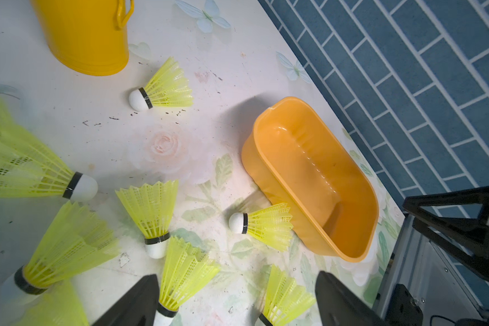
(1) How far from the tips of my gripper is the orange storage box seen at <301, 167>, in metres? Just the number.
Solution: 0.304
(2) Would the gripper have to move left or right to meet the bracketed shuttlecock seen at <189, 270>?
Solution: left
(3) Along the direction of approach, how far does the bracketed shuttlecock seen at <189, 270> lie ahead of the tips, in metres? Just the number.
Solution: 0.058
(4) How far do the arm's fingertips sit from the stray shuttlecock seen at <265, 224>, in metres? Just the number.
Solution: 0.169
